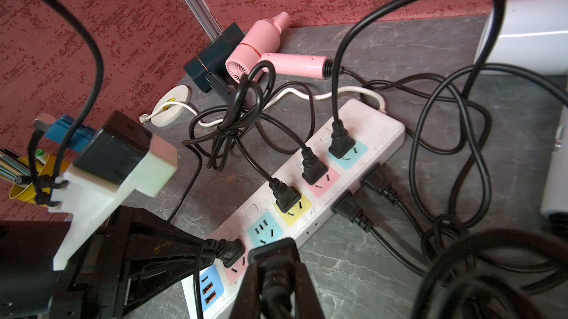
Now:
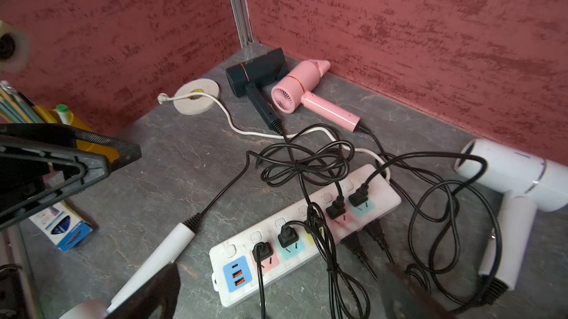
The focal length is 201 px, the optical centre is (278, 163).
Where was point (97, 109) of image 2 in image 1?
hidden
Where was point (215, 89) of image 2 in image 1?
[185, 92]
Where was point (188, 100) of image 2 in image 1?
[162, 112]
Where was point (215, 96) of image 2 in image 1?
[183, 99]
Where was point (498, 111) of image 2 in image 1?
out of view
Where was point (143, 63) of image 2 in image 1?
[118, 92]
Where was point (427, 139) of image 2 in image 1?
[427, 48]
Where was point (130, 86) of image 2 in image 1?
hidden
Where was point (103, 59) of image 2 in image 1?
[79, 100]
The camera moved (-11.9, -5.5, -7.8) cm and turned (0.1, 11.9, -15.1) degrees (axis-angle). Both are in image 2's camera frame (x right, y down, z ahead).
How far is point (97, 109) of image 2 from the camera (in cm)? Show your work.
Same point in image 1: hidden, so can't triangulate
Estimated depth ≈ 49.5 cm
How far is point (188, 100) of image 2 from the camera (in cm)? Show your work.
Same point in image 1: (162, 112)
Lens distortion: small
Corrected for the turn = (162, 112) rotated by (-0.1, -11.9, 15.1) degrees = (120, 66)
Parallax in x = 120 - 188 = -68 px
Pixels from centre = 120 - 278 = -158 px
Depth = (focal length × move right - pixels from centre × move ahead) / parallax = (201 × (-11.9) - (-158) × (-7.8)) / (-68) = (-2391.9 - 1232.4) / (-68) = -3624.3 / (-68) = 53.3 cm
